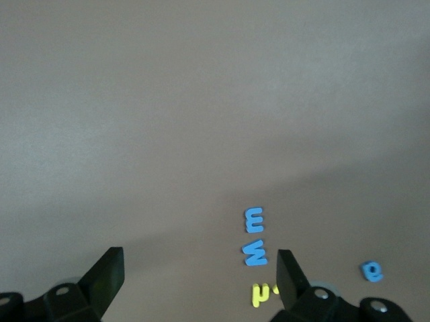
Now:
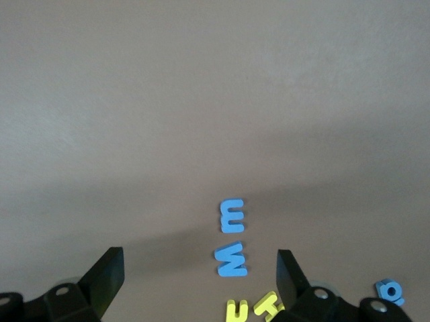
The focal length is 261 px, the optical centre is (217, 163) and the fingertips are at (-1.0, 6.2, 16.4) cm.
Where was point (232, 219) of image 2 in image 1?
[254, 222]
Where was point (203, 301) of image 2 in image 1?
[235, 285]
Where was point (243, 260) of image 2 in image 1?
[264, 252]
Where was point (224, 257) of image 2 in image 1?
[250, 251]
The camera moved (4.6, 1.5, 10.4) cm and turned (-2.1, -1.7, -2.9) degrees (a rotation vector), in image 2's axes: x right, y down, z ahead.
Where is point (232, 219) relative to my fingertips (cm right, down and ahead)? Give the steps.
Match in image 1: (254, 222)
Lens distortion: small
Without the rotation = (254, 222) rotated by (2.1, 1.7, 2.9) degrees = (259, 214)
Disparity in x = 259 - 232 = 27 px
Pixels from centre = 259 - 217 = 42 px
Depth = (focal length * move right - pixels from centre * move ahead) / disparity = (261 * 4.6 - 42 * 10.4) / 27 = (1200.6 - 436.8) / 27 = 763.8 / 27 = 28.3 cm
Right of the camera = (x - centre x) * depth / focal length = (232 - 217) * 28.3 / 261 = 1.6 cm
Down from the camera = (y - centre y) * depth / focal length = (219 - 163) * 28.3 / 261 = 6.1 cm
Offset = (right, down, depth) - fingertips = (1.6, 6.1, 28.3) - (-1.0, 6.2, 16.4) = (2.6, -0.1, 11.9) cm
Between the fingers? no
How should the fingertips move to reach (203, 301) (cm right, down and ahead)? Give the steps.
Match in image 1: (235, 285)
Lens distortion: small
Without the rotation = (235, 285) rotated by (2.1, 1.7, 2.9) degrees = (237, 275)
Disparity in x = 237 - 203 = 34 px
Pixels from centre = 237 - 217 = 20 px
Depth = (focal length * move right - pixels from centre * move ahead) / disparity = (261 * 4.6 - 20 * 10.4) / 34 = (1200.6 - 208) / 34 = 992.6 / 34 = 29.2 cm
Right of the camera ~ -1.5 cm
Down from the camera ~ 15.6 cm
Offset = (right, down, depth) - fingertips = (-1.5, 15.6, 29.2) - (-1.0, 6.2, 16.4) = (-0.5, 9.4, 12.8) cm
Between the fingers? no
